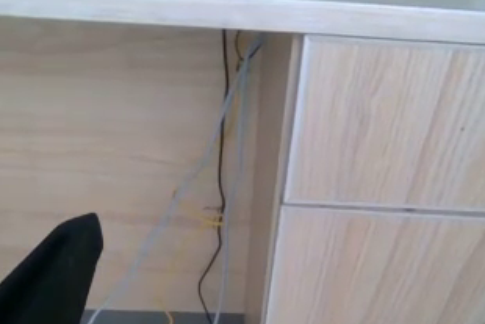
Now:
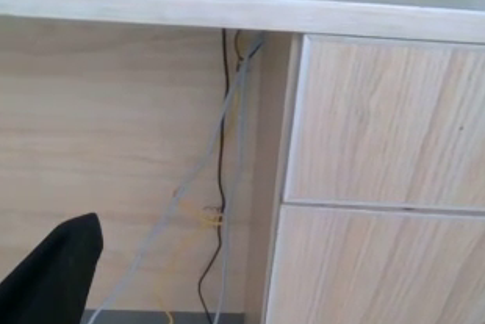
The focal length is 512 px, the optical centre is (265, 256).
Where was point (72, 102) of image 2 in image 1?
[72, 102]
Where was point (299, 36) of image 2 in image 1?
[300, 37]
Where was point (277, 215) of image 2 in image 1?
[277, 215]
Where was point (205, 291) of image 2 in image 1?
[205, 292]
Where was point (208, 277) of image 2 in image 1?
[208, 278]
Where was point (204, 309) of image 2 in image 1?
[204, 309]
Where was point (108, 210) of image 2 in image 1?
[108, 210]
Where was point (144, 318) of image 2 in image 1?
[144, 318]
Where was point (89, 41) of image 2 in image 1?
[89, 41]
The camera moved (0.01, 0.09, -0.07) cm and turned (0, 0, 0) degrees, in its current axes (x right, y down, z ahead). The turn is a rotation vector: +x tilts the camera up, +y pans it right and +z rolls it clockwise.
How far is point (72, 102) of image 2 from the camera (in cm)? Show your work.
Same point in image 1: (72, 102)
Lens distortion: small
Corrected for the turn = (72, 102) rotated by (0, 0, 0) degrees = (72, 102)
Parallax in x = 72 − 72 = 0 px, too small to triangulate
Depth by eye ≈ 76.0 cm
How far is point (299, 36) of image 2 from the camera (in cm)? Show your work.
Same point in image 1: (300, 37)
Lens distortion: small
Corrected for the turn = (300, 37) rotated by (0, 0, 0) degrees = (300, 37)
Parallax in x = 300 − 299 = 1 px, too small to triangulate
Depth by eye ≈ 28.9 cm
